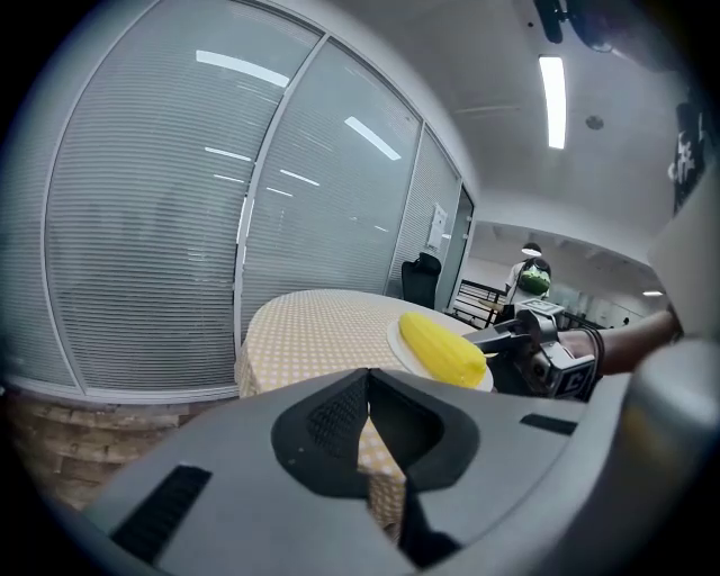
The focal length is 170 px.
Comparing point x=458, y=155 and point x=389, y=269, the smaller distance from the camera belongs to point x=389, y=269.
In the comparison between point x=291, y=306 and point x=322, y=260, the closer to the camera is point x=291, y=306.
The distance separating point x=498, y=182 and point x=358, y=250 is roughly 2.967 m.
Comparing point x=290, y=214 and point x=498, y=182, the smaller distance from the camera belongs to point x=290, y=214.
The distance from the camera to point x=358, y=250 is 1.131 m.
